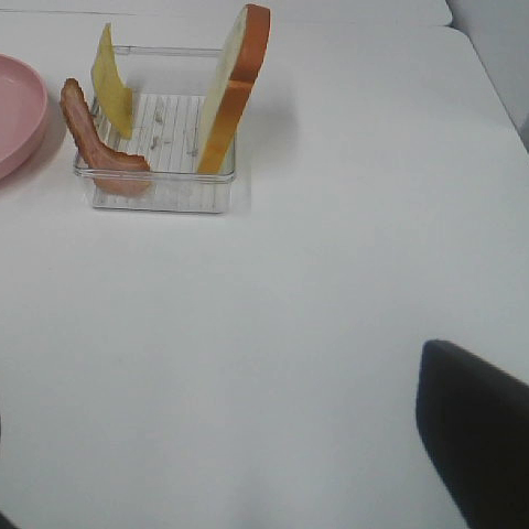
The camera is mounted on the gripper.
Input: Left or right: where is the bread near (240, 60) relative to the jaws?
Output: Right
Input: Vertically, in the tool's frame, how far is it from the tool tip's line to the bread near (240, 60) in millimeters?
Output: Up: 54 mm
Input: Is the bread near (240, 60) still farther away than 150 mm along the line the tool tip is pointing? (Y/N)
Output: Y
